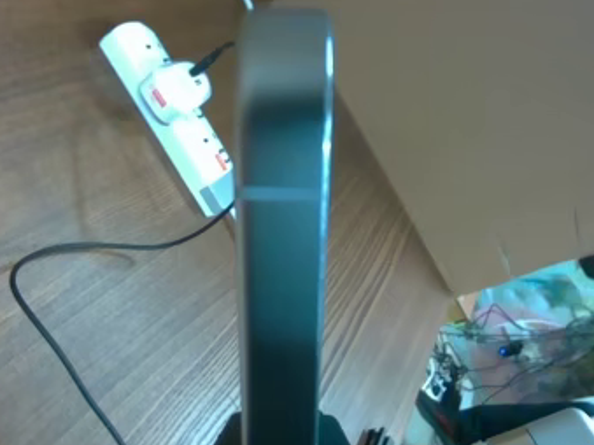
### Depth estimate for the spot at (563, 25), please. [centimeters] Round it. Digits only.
75

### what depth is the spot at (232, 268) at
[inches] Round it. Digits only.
23

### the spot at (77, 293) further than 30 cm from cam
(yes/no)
Yes

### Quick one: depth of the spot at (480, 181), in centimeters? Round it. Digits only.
88

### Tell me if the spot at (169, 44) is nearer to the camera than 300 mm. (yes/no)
No

